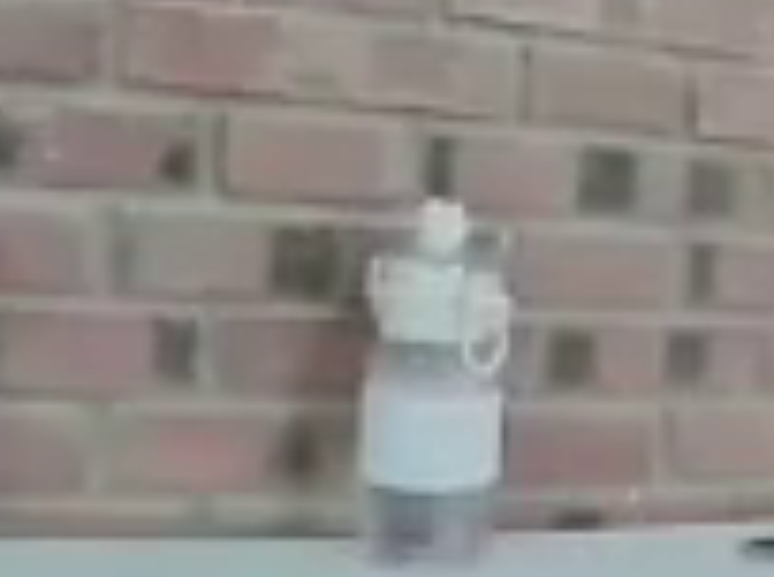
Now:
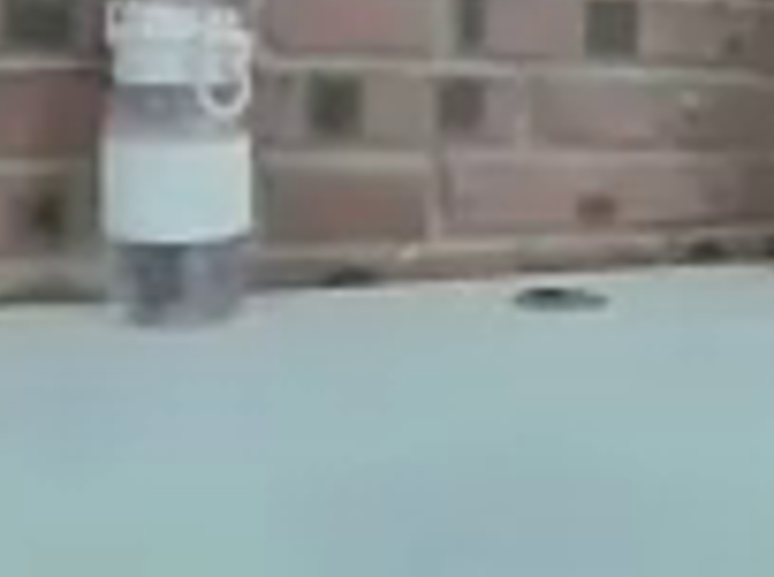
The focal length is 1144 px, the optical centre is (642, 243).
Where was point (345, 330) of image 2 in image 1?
[577, 569]
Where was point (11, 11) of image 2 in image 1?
[277, 261]
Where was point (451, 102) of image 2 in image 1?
[677, 351]
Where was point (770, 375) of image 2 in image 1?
out of view
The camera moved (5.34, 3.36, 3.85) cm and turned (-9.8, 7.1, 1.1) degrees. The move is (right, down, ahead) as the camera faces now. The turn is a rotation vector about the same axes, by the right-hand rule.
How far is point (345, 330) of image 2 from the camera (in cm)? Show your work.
In image 1: (577, 569)
Lens distortion: too large to triangulate
Estimated depth ≈ 62.7 cm
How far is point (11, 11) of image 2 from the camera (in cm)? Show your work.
In image 1: (277, 261)
Lens distortion: too large to triangulate
Estimated depth ≈ 59.3 cm
